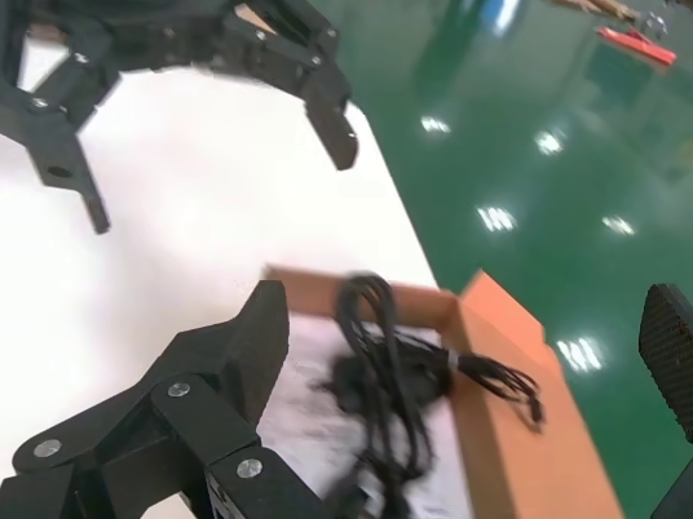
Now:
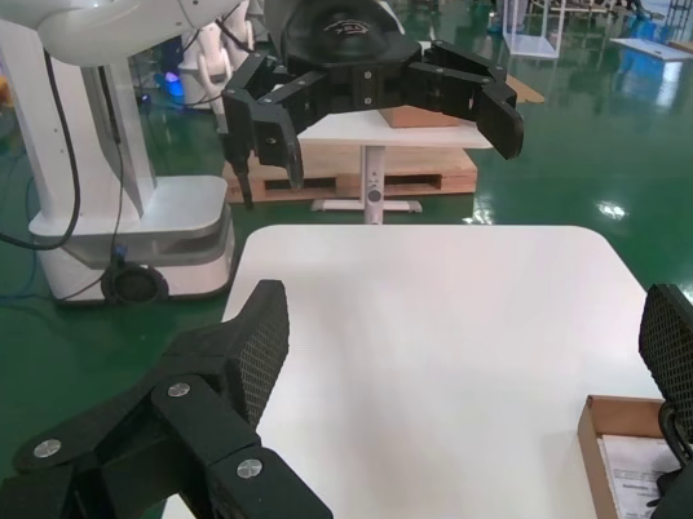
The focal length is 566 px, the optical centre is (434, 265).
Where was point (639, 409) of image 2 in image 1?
[325, 287]
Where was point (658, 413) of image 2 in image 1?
[349, 296]
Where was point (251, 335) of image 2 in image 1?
on the gripper
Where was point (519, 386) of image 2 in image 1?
[200, 258]
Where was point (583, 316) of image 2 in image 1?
[308, 191]
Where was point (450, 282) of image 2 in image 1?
[154, 133]
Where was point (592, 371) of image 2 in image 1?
[298, 248]
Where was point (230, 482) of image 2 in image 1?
on the gripper
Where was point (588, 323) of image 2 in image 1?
[311, 198]
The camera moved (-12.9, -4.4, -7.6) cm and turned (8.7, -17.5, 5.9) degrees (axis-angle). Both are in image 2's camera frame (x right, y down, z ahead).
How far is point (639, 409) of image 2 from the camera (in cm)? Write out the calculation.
Same point in image 1: (325, 287)
Lens distortion: small
With the camera's turn undone = (325, 287) rotated by (-8.7, 17.5, -5.9) degrees = (507, 376)
Disparity in x = 507 - 639 = -132 px
Pixels from centre = 507 - 434 = 73 px
Depth = (focal length * move right - pixels from centre * move ahead) / disparity = (566 * (-12.9) - 73 * (-7.6)) / (-132) = (-7301.4 - (-554.8)) / (-132) = -6746.6 / (-132) = 51.1 cm
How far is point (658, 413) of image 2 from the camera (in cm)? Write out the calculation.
Same point in image 1: (349, 296)
Lens distortion: small
With the camera's turn undone = (349, 296) rotated by (-8.7, 17.5, -5.9) degrees = (532, 384)
Disparity in x = 532 - 658 = -126 px
Pixels from centre = 532 - 434 = 98 px
Depth = (focal length * move right - pixels from centre * move ahead) / disparity = (566 * (-12.9) - 98 * (-7.6)) / (-126) = (-7301.4 - (-744.8)) / (-126) = -6556.6 / (-126) = 52.0 cm
